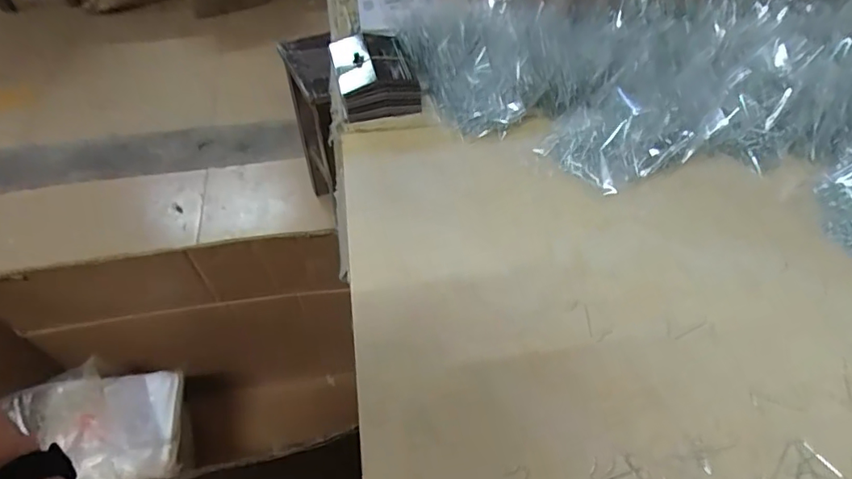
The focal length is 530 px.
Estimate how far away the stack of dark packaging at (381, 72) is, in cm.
58.8
